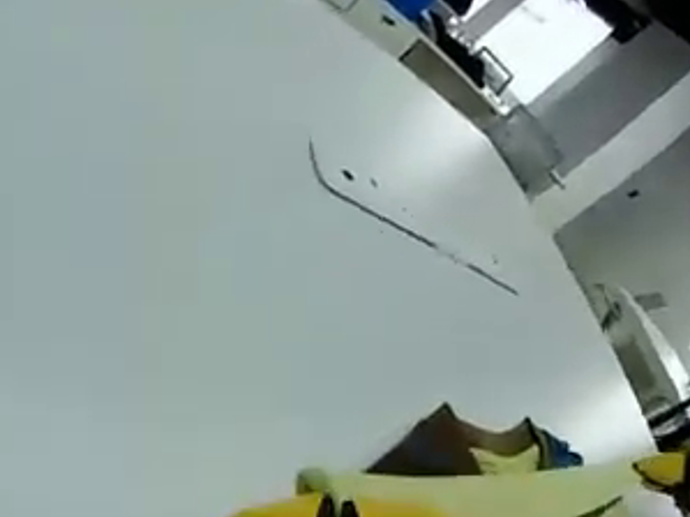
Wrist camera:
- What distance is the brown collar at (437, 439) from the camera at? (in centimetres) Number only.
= 21.7
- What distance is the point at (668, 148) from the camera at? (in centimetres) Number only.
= 442.2
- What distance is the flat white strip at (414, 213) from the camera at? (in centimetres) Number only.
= 40.4
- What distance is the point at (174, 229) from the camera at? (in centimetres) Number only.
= 19.4
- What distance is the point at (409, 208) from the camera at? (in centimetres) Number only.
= 40.3
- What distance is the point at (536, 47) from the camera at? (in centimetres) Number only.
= 523.5
